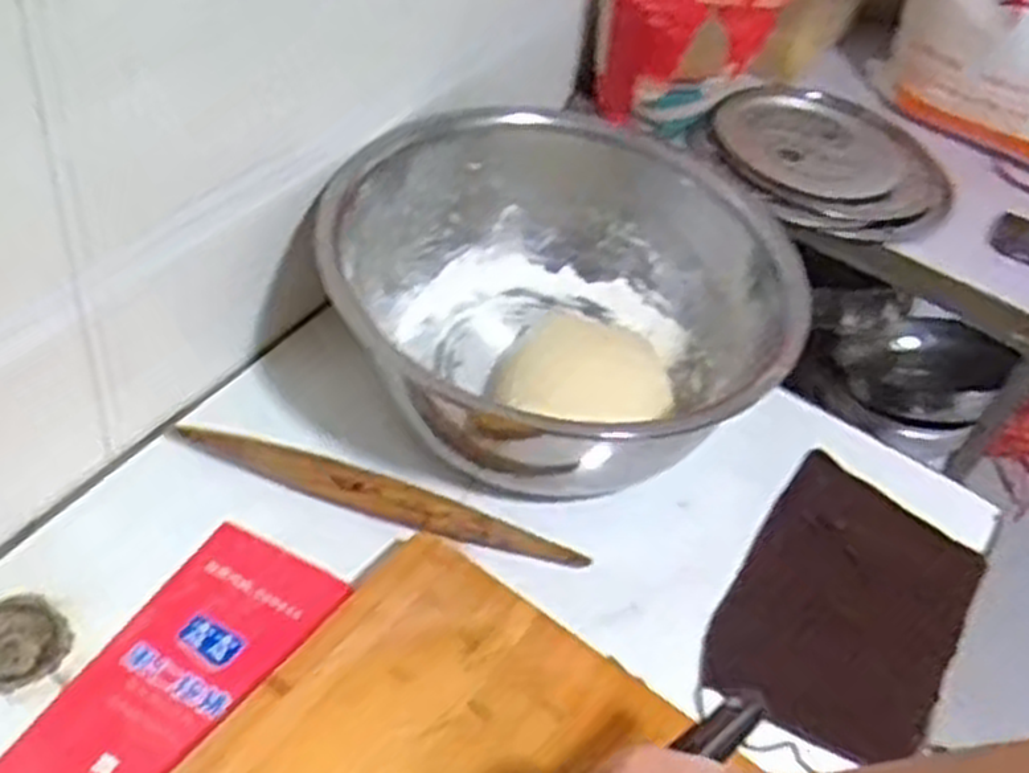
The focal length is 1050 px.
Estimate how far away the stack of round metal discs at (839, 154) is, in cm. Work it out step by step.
Edges: (720, 100), (934, 227)
Real size ~ 28.0 cm
Size in the image = sqrt((934 - 720)**2 + (227 - 100)**2) = 249 px
Depth = focal length * real size / size in the image = 1050 * 28.0 / 249 = 118.1 cm
